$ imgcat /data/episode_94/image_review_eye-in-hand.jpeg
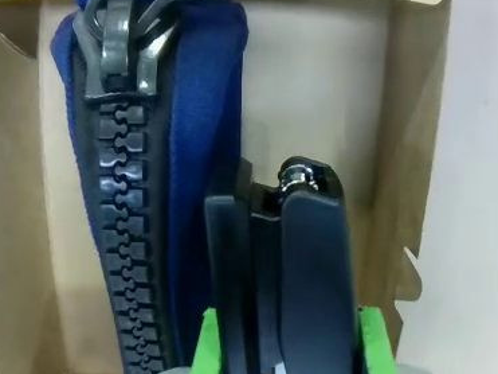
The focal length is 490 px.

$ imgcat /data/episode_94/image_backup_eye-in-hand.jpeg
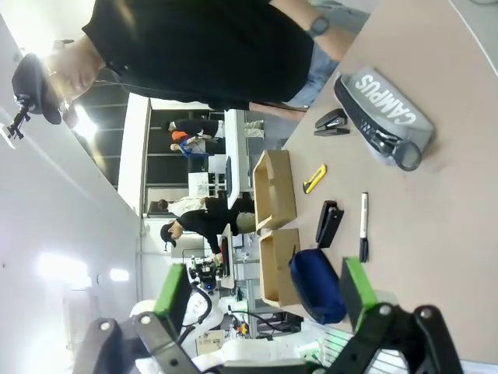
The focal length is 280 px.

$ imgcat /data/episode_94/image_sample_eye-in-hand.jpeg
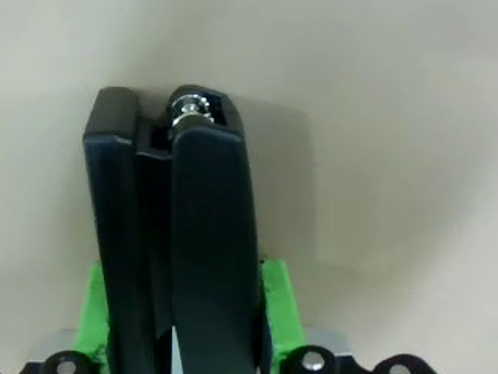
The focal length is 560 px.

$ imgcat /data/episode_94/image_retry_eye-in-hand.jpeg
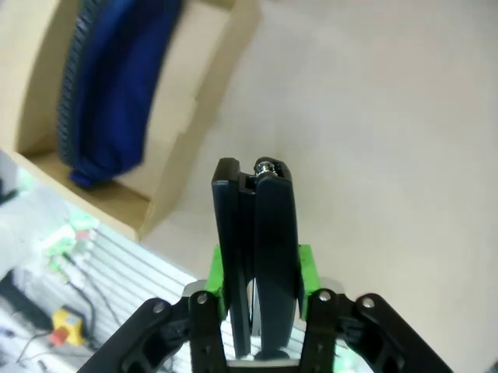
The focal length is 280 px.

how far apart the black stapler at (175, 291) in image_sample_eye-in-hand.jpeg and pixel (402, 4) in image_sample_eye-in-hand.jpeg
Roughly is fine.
3 in
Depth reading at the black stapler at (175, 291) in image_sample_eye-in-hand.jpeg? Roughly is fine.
5 in
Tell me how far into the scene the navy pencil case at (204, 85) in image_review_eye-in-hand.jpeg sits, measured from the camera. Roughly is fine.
6 in
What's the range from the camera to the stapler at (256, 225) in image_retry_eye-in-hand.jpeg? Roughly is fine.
5 in
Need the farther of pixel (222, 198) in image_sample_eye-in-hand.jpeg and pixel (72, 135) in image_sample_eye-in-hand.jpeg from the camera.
Pixel (72, 135) in image_sample_eye-in-hand.jpeg
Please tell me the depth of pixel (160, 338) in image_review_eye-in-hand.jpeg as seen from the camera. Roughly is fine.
6 in
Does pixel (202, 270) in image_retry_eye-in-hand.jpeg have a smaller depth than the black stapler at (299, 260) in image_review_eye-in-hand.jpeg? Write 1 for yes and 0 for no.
0
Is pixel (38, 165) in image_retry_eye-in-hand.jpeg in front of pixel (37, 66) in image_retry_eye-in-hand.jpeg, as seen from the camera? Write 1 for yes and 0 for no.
0
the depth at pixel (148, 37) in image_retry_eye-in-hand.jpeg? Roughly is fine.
9 in
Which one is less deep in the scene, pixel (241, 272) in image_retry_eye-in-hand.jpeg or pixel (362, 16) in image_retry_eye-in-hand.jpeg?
Pixel (241, 272) in image_retry_eye-in-hand.jpeg
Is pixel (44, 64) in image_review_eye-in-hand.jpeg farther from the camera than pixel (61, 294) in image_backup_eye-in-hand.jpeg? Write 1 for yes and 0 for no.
0
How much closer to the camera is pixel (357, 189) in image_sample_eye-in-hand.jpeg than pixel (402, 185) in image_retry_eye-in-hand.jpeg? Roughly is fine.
5 in
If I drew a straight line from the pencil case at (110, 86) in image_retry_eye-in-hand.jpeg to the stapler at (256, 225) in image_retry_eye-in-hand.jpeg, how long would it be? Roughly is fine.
8 in
